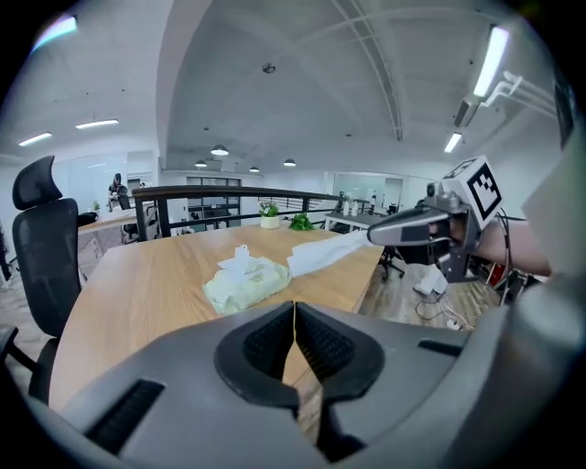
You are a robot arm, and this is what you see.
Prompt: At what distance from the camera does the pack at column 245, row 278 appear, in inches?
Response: ~10.2 inches.

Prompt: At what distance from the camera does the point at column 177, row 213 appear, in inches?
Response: ~205.3 inches.

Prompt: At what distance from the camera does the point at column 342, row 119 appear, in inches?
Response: ~132.9 inches.

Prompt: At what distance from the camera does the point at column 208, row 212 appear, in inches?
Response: ~231.8 inches.

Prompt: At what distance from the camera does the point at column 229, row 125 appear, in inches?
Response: ~142.5 inches.

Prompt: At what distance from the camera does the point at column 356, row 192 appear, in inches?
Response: ~207.6 inches.

